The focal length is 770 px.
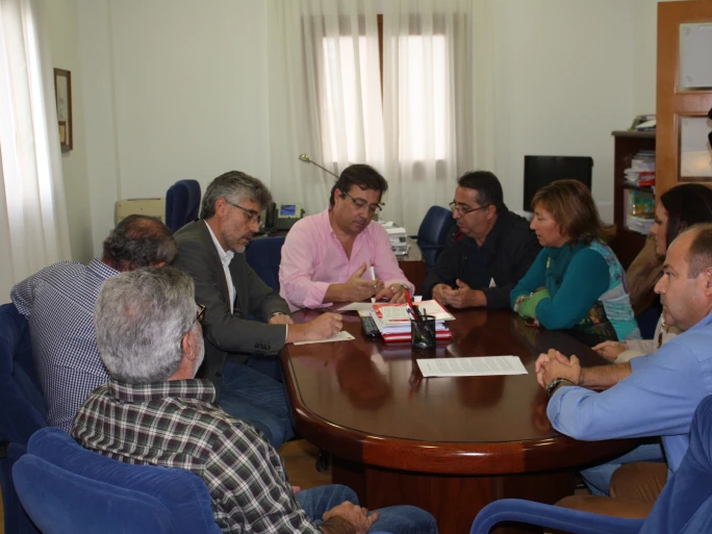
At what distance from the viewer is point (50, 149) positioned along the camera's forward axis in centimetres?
445

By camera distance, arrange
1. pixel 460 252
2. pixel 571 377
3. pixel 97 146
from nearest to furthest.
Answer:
pixel 571 377 → pixel 460 252 → pixel 97 146

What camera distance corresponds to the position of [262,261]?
12.1ft

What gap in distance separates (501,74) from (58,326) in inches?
198

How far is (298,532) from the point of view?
1420 mm

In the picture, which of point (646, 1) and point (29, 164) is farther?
point (646, 1)

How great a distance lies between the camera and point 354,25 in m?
6.07

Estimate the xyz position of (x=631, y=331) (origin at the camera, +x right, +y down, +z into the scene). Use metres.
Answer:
(0.99, 0.23, 2.76)

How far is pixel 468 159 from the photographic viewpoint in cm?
637

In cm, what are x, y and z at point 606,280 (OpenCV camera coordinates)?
(87, 5, 267)

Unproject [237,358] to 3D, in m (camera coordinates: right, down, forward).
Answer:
(-0.47, 0.37, 3.11)

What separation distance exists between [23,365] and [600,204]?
5.00 meters

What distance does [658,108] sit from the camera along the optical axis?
4.49m

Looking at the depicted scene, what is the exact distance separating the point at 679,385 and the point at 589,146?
5226mm

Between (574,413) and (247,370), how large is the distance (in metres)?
1.66

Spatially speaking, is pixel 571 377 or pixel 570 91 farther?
pixel 570 91

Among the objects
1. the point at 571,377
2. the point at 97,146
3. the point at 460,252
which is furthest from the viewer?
the point at 97,146

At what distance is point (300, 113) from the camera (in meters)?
6.16

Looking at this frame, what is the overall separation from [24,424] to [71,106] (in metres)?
3.87

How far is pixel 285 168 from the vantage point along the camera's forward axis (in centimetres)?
623

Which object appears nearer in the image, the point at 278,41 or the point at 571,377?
the point at 571,377

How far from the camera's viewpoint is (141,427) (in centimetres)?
141

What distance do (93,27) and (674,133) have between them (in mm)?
4190
